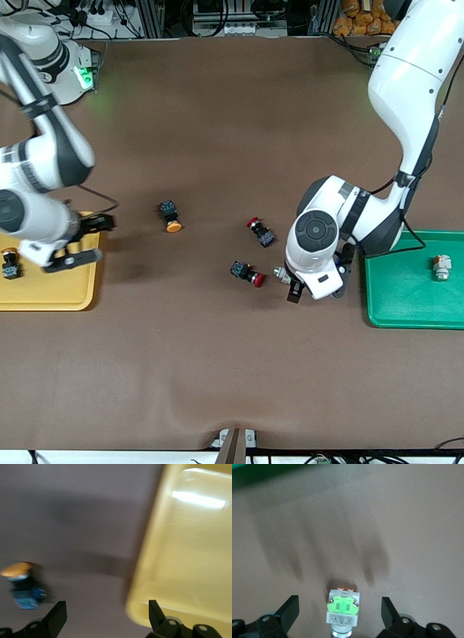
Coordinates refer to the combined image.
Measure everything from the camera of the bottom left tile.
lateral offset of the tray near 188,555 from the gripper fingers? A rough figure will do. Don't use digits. right by twelve centimetres
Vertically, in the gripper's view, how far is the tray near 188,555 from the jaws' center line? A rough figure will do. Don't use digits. up by five centimetres
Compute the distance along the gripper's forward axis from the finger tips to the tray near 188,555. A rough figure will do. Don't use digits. five centimetres
